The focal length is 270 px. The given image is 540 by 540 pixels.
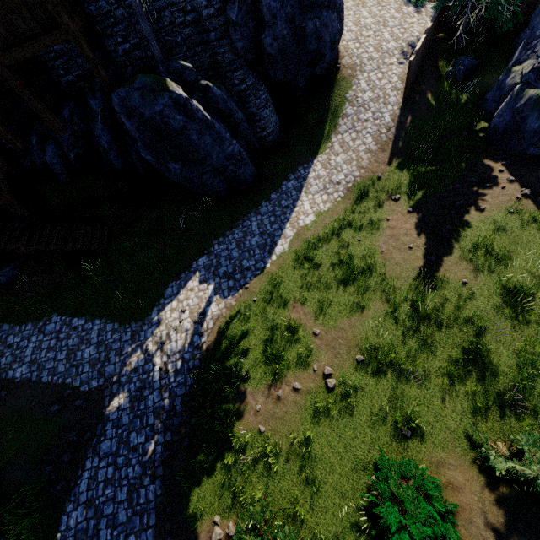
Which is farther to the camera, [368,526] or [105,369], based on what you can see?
[105,369]

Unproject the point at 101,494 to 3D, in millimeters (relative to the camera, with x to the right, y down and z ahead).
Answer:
(-5548, 7411, 8898)

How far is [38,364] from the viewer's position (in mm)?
11492

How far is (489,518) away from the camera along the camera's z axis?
21.7 ft

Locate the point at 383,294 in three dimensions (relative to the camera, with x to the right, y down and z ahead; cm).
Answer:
(427, 94, 1016)

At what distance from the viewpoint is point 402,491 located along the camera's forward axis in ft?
22.7

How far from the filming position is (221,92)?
12727 millimetres

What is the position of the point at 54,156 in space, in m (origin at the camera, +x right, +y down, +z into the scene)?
(-10.95, -5.77, 13.72)

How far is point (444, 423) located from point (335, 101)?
1585cm

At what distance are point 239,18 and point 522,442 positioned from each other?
17.3m

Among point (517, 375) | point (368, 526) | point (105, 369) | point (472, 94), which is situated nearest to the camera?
point (368, 526)

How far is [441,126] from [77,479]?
2157 centimetres

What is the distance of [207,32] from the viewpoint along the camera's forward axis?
1252 centimetres

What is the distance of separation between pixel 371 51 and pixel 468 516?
20792 mm

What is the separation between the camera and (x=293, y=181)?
14.5m

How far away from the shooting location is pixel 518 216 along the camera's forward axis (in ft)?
33.8

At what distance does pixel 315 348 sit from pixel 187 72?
1252 cm

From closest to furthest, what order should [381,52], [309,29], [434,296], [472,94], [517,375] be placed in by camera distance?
1. [517,375]
2. [434,296]
3. [309,29]
4. [472,94]
5. [381,52]

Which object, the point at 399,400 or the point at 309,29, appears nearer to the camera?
the point at 399,400

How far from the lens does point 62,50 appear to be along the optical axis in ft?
39.9

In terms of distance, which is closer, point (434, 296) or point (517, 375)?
point (517, 375)

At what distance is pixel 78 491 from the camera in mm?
9125

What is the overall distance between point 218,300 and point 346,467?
7398 millimetres
